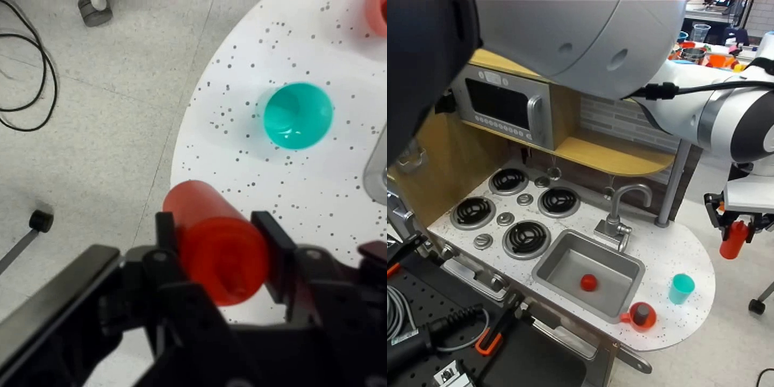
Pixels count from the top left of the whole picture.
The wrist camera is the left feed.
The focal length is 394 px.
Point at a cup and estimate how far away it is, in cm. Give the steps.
Position in the image: (297, 115)
Endpoints: (263, 116), (332, 116)
Apparent span = 332 - 263 = 69 px
True span ≈ 4.8 cm
Distance from the camera = focal length × true span / apparent span = 394 × 4.8 / 69 = 27.4 cm
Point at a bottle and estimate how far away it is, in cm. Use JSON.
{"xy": [224, 261], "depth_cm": 14.4}
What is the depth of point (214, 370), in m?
0.07
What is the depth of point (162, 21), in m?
0.86
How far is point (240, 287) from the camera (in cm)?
14.4
